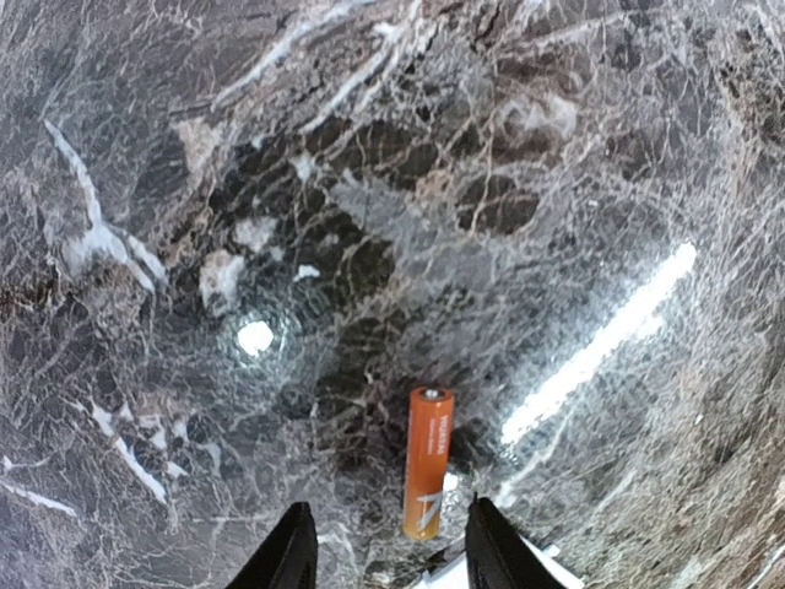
1. Estimate the left/right move needed to align the gripper with the orange battery. I need it in cm.
Right 0.9 centimetres
2. How far forward until the jaws are level with the orange battery in cm?
1.1 centimetres
